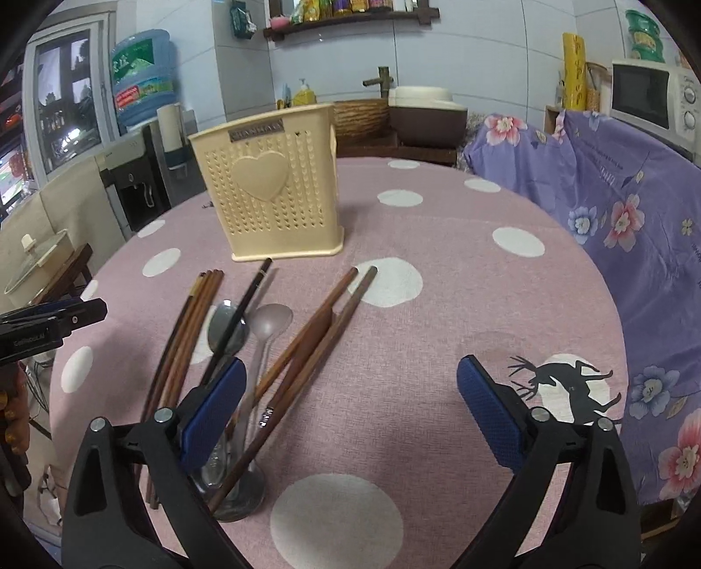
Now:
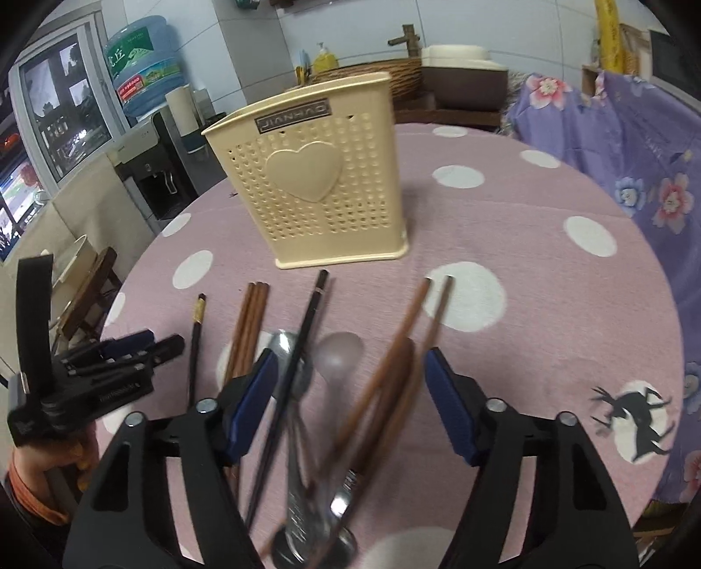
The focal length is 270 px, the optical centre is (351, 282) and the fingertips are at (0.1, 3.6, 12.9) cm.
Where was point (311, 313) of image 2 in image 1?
[253, 287]
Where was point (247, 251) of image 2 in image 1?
[210, 250]
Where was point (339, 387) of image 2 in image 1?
[267, 345]
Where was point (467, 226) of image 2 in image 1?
[399, 233]
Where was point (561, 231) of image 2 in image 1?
[488, 237]
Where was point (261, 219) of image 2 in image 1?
[224, 214]
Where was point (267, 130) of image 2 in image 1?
[237, 140]
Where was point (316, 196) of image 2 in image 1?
[267, 196]
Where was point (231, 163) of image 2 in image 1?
[207, 164]
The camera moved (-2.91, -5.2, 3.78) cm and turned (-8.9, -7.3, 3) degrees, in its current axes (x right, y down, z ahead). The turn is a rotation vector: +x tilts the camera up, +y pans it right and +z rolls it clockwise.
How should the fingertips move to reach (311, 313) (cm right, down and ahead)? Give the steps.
Match in image 1: (253, 287)
Lens distortion: small
Corrected for the turn = (253, 287) rotated by (8.9, 7.3, -3) degrees = (289, 250)
Parallax in y = 250 − 313 = -63 px
Pixels from centre = 250 − 282 = -32 px
Depth = (focal length × move down − pixels from centre × move ahead) / parallax = (270 × (-5.2) − (-32) × 3.78) / (-63) = (-1404 − (-120.96)) / (-63) = -1283.04 / (-63) = 20.4 cm
Right of the camera = (x − centre x) × depth / focal length = (311 − 351) × 20.4 / 270 = -3.0 cm
Down from the camera = (y − centre y) × depth / focal length = (313 − 282) × 20.4 / 270 = 2.3 cm
Offset = (right, down, depth) − fingertips = (-3.0, 2.3, 20.4) − (0.1, 3.6, 12.9) = (-3.1, -1.3, 7.5) cm
Between the fingers? no
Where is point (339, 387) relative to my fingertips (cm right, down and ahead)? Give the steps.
Match in image 1: (267, 345)
Lens distortion: small
Corrected for the turn = (267, 345) rotated by (8.9, 7.3, -3) degrees = (307, 304)
Parallax in y = 304 − 387 = -83 px
Pixels from centre = 304 − 282 = 22 px
Depth = (focal length × move down − pixels from centre × move ahead) / parallax = (270 × (-5.2) − 22 × 3.78) / (-83) = (-1404 − 83.16) / (-83) = -1487.16 / (-83) = 17.9 cm
Right of the camera ≈ -0.8 cm
Down from the camera ≈ 7.3 cm
Offset = (right, down, depth) − fingertips = (-0.8, 7.3, 17.9) − (0.1, 3.6, 12.9) = (-0.9, 3.7, 5.0) cm
Between the fingers? no
